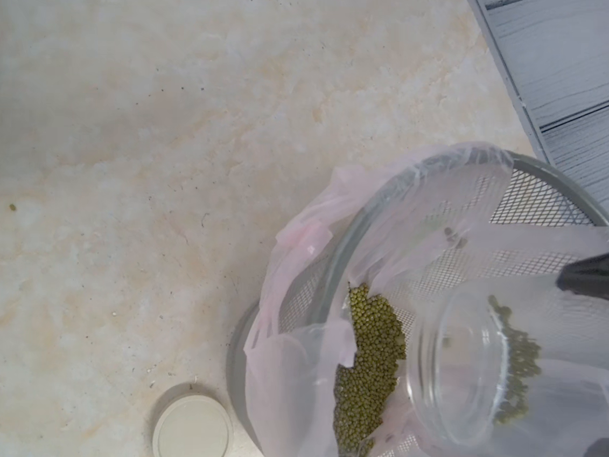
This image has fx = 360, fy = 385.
* **sensor-to-point (387, 6) distance:** 608 millimetres
* **which farther point (302, 71) vs point (390, 422):** point (302, 71)
* **point (372, 138) depth from viewpoint:** 531 millimetres
* **true distance point (372, 138) to point (390, 422):** 343 millimetres
* **measured distance point (302, 71) to point (73, 439):** 481 millimetres
* **farthest of point (575, 268) and point (73, 439):** point (73, 439)
* **estimated depth of point (199, 244):** 394 millimetres
